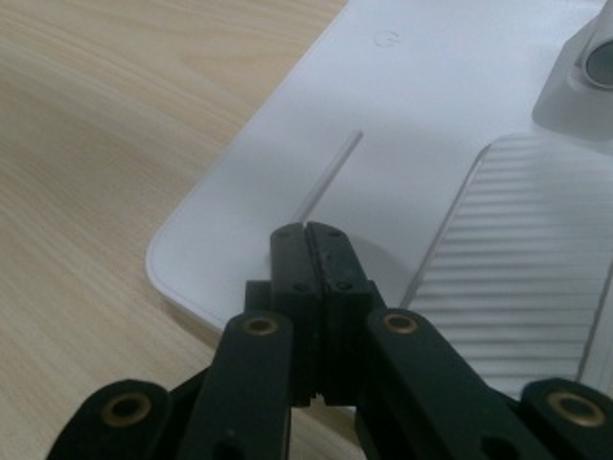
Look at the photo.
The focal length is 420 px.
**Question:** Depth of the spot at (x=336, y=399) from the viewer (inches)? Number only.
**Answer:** 3.0

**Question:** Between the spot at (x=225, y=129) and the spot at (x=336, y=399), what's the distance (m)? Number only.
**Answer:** 0.119

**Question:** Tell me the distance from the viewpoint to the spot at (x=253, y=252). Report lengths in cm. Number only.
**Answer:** 10.7

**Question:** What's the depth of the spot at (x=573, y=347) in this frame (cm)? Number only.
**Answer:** 9.0

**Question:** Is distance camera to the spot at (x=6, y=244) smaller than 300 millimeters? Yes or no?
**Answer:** yes

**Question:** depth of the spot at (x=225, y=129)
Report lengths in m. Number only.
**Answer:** 0.164

